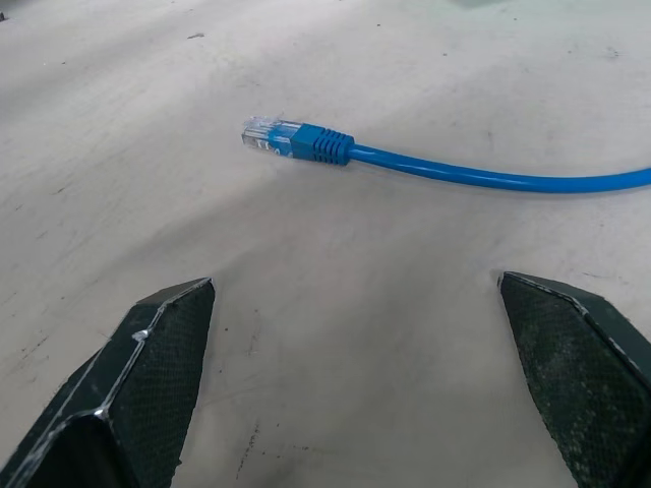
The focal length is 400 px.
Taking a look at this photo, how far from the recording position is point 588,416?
0.067 metres

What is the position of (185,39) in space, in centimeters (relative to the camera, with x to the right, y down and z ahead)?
(-6.7, -10.2, 19.7)

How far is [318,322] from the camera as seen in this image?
0.333ft

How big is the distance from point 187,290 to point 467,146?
97 mm

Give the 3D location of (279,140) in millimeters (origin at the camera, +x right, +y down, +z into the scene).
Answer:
(-14, -35, 135)

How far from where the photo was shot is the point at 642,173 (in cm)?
11.3

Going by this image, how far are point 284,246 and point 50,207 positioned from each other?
86 millimetres

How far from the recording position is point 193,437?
3.48 inches

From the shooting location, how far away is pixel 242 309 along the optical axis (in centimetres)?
10.6

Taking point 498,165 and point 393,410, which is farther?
point 498,165

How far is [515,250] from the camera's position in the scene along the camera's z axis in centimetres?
10.8

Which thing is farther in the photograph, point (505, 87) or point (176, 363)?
point (505, 87)

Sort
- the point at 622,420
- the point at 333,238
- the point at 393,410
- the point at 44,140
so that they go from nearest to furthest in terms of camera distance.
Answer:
the point at 622,420, the point at 393,410, the point at 333,238, the point at 44,140

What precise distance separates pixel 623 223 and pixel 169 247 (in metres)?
0.129

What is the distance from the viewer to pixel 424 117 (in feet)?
0.459

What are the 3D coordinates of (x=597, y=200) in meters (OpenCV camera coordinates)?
(0.080, -0.012, 0.114)

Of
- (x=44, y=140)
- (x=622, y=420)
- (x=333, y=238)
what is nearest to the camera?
(x=622, y=420)

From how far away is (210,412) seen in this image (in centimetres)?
9.1

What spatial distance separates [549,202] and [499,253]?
24 millimetres

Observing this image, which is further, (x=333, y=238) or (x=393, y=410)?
(x=333, y=238)

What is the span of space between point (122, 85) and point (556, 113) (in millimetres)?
176

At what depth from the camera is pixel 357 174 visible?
12.9 cm

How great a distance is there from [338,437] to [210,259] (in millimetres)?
60
